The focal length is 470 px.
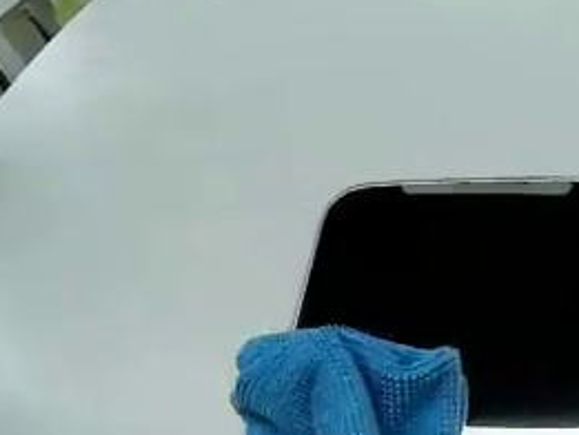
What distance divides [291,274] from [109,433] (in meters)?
0.108

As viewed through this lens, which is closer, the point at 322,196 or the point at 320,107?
the point at 322,196

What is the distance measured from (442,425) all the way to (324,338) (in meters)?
0.040

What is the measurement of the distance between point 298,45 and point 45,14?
4994mm

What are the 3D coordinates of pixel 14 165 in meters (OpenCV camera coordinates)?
(-0.285, -0.059, 0.421)

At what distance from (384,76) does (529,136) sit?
0.310ft

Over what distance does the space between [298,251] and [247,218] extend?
3.8 centimetres

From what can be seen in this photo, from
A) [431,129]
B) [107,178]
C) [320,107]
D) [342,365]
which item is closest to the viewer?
[342,365]

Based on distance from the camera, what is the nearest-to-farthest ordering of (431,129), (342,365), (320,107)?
1. (342,365)
2. (431,129)
3. (320,107)

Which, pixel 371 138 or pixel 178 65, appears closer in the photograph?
pixel 371 138

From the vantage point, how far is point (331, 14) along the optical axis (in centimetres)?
32.9

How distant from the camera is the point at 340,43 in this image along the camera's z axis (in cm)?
29.5

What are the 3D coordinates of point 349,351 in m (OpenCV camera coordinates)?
(0.016, 0.036, 0.120)

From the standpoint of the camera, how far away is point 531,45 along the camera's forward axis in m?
0.226

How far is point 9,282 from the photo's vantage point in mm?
288

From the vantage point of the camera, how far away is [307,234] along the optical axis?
0.663 ft

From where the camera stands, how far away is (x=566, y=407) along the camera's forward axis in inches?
4.42

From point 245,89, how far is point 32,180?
218 millimetres

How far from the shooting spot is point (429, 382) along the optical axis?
11.3 centimetres

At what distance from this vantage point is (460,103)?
0.710ft

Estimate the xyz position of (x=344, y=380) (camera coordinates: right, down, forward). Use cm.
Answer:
(1.4, 4.1, 11.1)

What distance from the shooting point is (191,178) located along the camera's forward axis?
263 mm

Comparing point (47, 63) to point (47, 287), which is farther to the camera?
point (47, 63)
